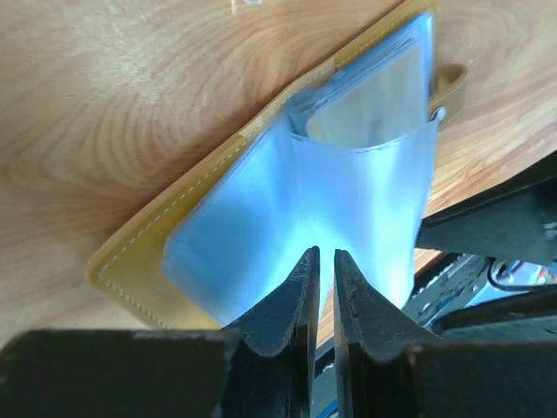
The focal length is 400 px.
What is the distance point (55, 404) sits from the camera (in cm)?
3.2

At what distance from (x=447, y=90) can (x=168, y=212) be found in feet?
0.41

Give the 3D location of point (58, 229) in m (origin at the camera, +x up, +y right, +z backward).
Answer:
(-0.005, -0.056, -0.111)

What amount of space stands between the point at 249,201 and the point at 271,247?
0.074 feet

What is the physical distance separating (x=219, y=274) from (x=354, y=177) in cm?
5.4

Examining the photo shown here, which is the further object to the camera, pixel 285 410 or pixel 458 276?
pixel 458 276

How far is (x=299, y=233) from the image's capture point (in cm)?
15.5

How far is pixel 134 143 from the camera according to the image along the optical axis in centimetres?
11.2

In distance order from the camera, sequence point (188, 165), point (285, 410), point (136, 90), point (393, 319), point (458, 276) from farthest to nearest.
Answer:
point (458, 276) > point (188, 165) > point (136, 90) > point (393, 319) > point (285, 410)

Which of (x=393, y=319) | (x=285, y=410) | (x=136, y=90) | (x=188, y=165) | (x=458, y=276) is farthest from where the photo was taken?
(x=458, y=276)

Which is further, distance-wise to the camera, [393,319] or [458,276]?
[458,276]

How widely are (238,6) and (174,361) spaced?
10.3 cm

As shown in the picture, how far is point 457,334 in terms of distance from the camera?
0.12 metres

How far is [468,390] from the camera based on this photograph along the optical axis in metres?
0.03

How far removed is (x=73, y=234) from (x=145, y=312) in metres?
0.03

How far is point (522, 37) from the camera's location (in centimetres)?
22.9

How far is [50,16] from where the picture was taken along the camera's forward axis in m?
0.09

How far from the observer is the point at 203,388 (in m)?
0.03

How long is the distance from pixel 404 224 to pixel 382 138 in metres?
0.03

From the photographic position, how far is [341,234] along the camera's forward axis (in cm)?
14.8

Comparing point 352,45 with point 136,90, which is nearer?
point 136,90

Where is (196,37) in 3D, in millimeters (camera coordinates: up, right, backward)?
(45, -21, -108)

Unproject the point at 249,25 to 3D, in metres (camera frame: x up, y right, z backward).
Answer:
(0.052, -0.008, -0.116)
